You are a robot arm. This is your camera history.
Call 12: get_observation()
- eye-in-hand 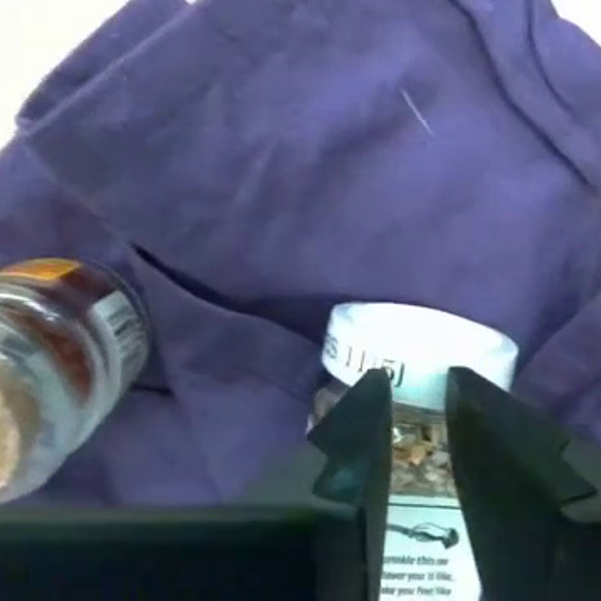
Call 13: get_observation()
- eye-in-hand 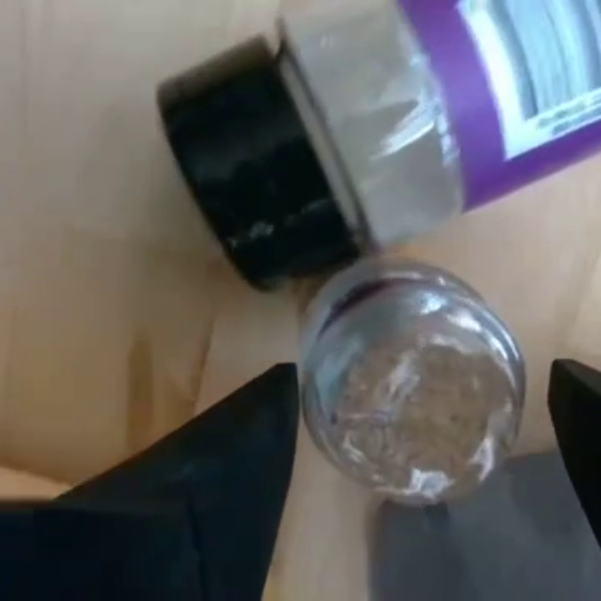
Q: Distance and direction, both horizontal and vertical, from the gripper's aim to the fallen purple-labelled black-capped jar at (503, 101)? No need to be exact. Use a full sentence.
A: The alignment correction needed for the fallen purple-labelled black-capped jar at (503, 101) in the gripper frame is 1 cm right and 6 cm up.
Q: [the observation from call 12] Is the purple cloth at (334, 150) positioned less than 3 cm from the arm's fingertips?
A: No
